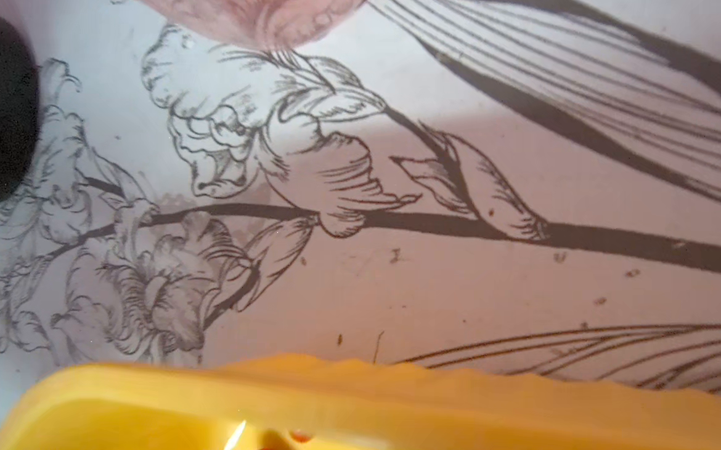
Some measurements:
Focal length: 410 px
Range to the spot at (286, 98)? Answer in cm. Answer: Looks like 14.3 centimetres.
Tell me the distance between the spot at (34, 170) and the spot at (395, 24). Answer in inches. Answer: Estimated: 7.4 inches.
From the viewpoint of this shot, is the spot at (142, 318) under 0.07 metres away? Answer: no
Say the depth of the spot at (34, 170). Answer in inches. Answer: Approximately 8.2 inches.
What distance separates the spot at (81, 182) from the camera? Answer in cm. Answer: Somewhere near 19.2 centimetres.
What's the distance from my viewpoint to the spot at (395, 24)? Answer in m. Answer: I'd say 0.126 metres.
